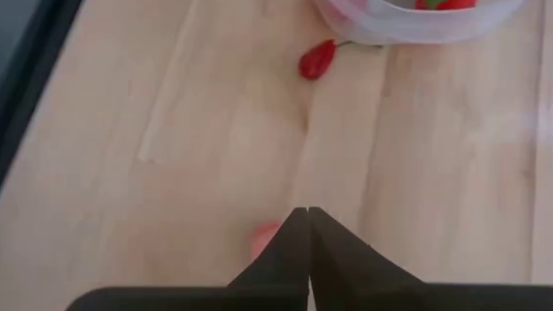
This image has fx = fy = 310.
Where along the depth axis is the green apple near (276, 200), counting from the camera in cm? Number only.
no green apple in view
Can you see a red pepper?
yes
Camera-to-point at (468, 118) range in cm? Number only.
23.0
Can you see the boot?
no
